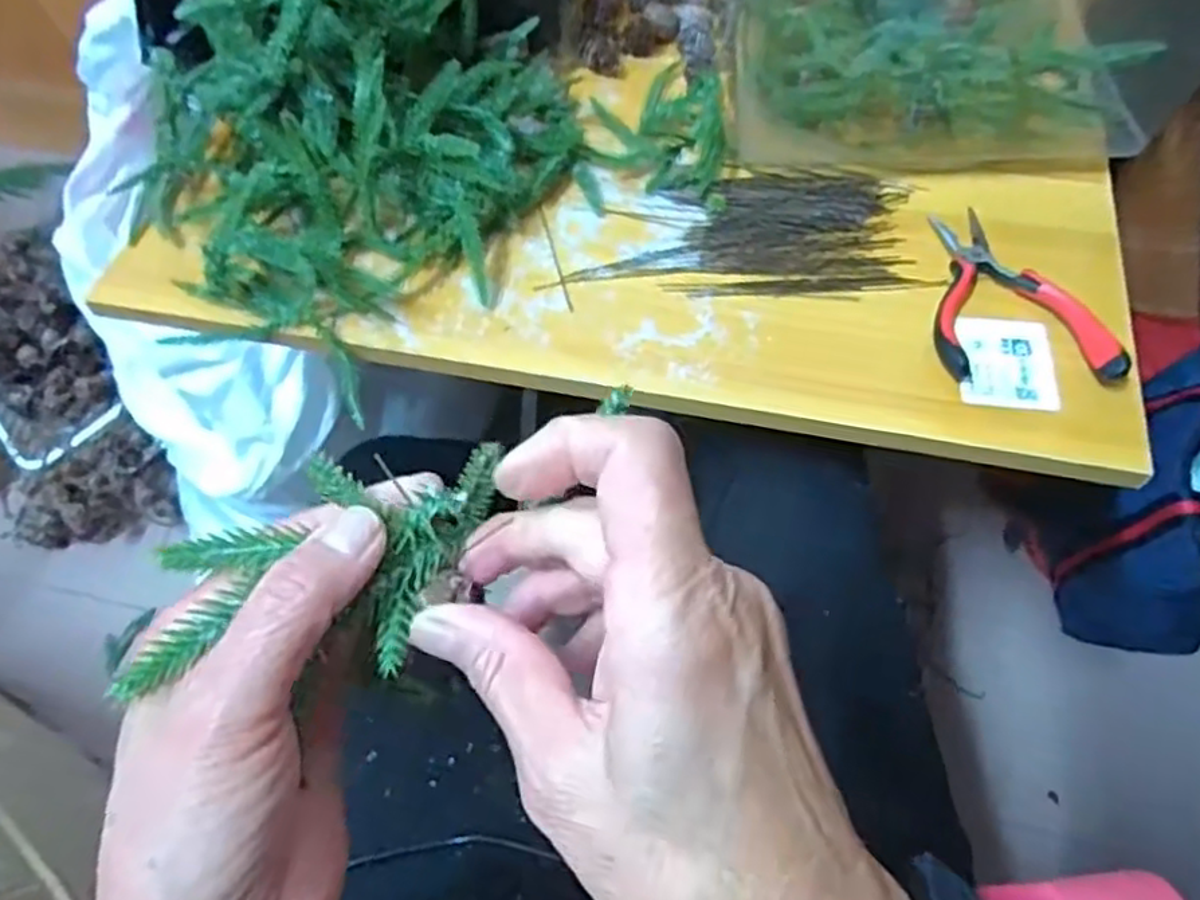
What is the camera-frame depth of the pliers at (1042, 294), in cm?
46.4
